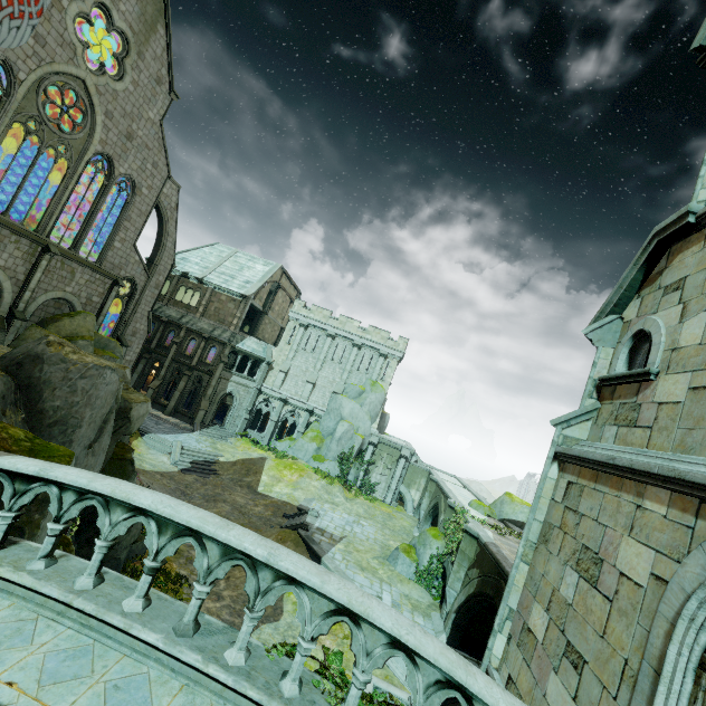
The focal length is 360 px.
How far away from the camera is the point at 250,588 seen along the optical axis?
4.12 metres

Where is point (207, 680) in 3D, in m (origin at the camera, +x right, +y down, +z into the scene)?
(-1.52, 3.42, 3.71)

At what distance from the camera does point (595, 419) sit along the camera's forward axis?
723cm

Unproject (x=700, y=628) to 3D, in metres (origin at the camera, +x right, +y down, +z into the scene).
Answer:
(3.51, 2.79, 3.59)

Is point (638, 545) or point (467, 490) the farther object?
point (467, 490)

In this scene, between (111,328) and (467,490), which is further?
(467,490)

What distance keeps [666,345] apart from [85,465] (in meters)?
14.5

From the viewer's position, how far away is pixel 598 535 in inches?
220

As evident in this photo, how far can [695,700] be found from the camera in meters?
3.45

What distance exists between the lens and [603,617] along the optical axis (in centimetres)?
490

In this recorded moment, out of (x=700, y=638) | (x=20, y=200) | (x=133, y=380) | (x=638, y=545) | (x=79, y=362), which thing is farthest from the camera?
(x=133, y=380)

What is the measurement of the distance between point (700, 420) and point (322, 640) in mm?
16239

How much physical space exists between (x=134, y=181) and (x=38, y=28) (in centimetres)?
902

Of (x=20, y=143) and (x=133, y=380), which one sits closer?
(x=20, y=143)

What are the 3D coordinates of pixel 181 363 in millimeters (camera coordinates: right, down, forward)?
(-17962, 1137, 37411)

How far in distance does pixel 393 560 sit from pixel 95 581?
21.0 m

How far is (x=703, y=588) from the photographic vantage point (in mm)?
3651

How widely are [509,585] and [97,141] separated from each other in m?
31.0

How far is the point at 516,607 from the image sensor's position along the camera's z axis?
7094 mm

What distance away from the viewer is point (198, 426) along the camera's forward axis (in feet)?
117

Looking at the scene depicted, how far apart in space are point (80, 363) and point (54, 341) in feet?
3.17

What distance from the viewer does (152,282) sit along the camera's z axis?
31.6 m

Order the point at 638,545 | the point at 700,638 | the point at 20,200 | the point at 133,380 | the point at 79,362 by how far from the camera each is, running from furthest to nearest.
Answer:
1. the point at 133,380
2. the point at 20,200
3. the point at 79,362
4. the point at 638,545
5. the point at 700,638
